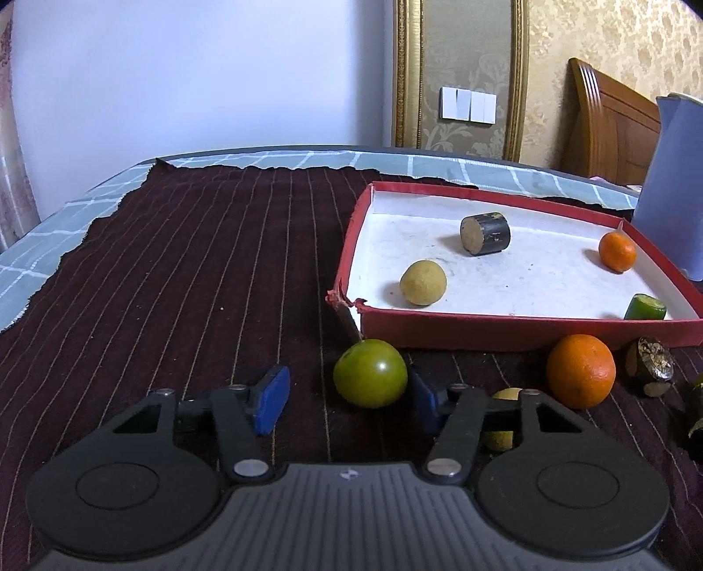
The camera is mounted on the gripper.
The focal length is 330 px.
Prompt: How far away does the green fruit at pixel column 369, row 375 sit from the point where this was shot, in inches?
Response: Approx. 5.4 inches.

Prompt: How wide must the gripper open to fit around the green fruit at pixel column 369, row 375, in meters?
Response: Approx. 0.031 meters.

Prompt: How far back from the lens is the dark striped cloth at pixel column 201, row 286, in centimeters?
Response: Approx. 23.3 centimeters.

